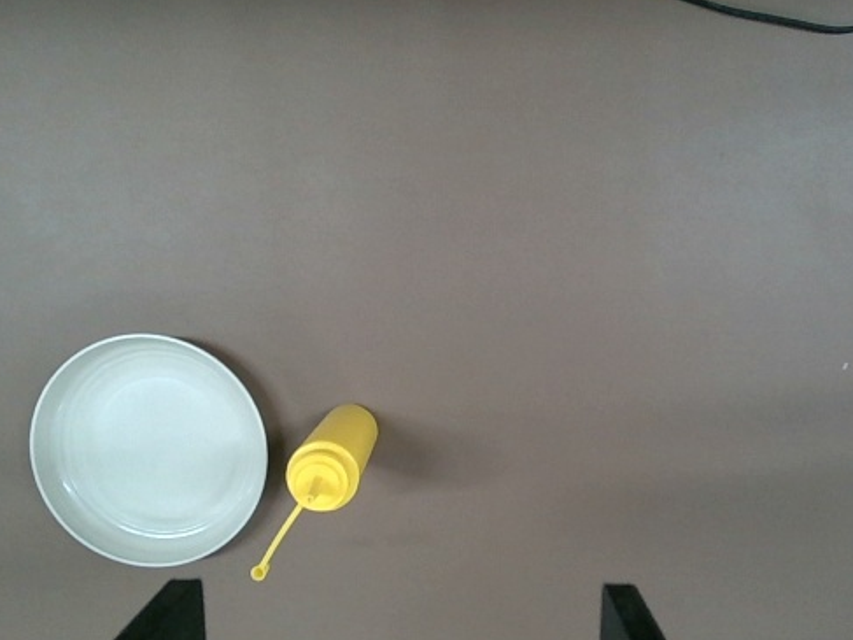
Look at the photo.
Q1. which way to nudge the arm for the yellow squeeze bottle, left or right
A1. left

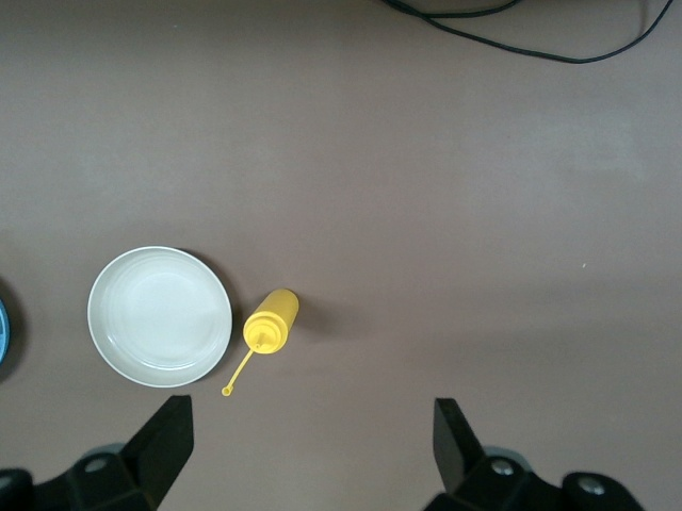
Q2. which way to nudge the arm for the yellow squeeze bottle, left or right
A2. left

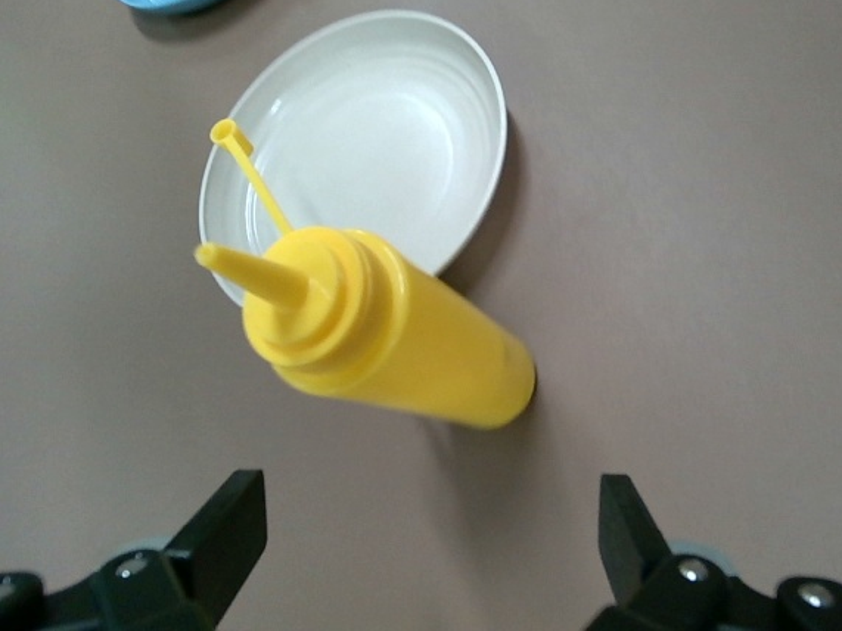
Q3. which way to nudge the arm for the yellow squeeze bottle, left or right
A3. left

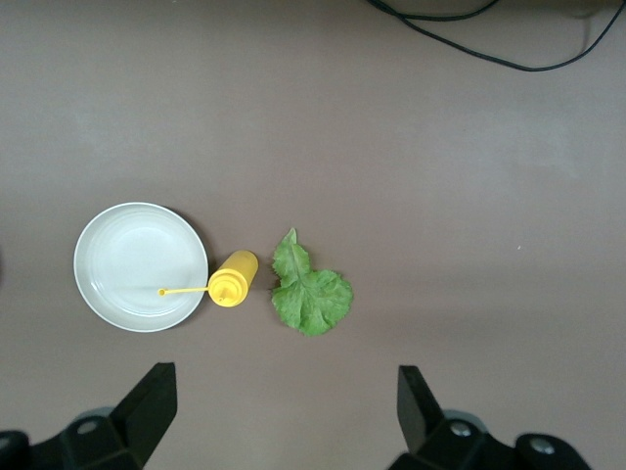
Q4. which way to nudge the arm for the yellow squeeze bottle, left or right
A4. left

